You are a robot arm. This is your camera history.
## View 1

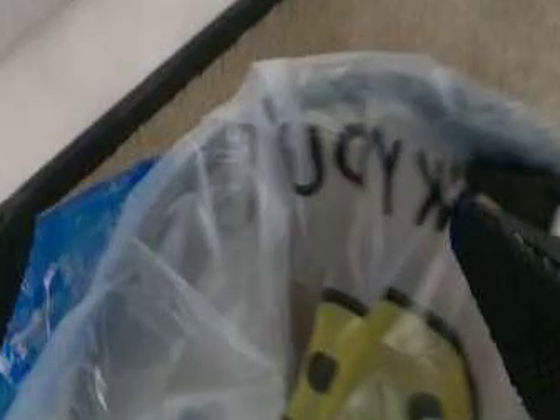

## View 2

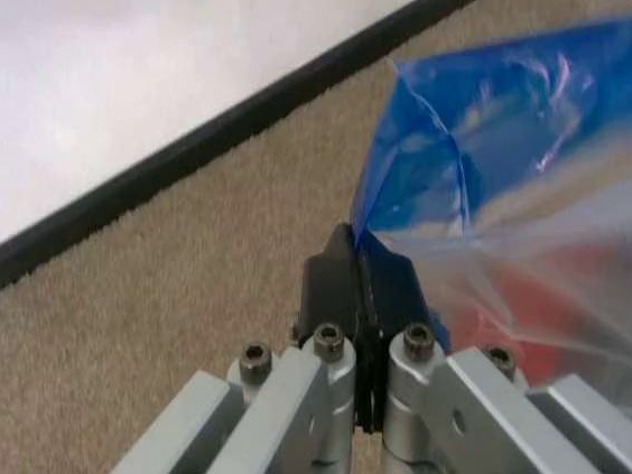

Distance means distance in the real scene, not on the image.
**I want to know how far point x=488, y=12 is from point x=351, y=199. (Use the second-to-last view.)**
Point x=488, y=12 and point x=351, y=199 sit about 60.0 cm from each other.

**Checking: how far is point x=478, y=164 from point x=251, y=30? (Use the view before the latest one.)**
A string stretched from point x=478, y=164 to point x=251, y=30 would measure 47.3 cm.

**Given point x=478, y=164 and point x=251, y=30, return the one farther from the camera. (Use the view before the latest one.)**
Of point x=478, y=164 and point x=251, y=30, the more distant from the viewpoint is point x=251, y=30.

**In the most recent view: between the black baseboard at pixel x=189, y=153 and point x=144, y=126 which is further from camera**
Seen from the camera, of the black baseboard at pixel x=189, y=153 and point x=144, y=126 the further one is the black baseboard at pixel x=189, y=153.

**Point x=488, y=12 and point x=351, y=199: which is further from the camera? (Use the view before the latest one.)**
Of point x=488, y=12 and point x=351, y=199, the one with the larger depth is point x=488, y=12.

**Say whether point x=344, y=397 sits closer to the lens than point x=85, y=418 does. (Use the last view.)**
Yes

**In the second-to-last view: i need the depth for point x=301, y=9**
Looking through the camera, point x=301, y=9 is about 69.9 cm away.

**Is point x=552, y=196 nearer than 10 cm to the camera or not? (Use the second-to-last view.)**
No

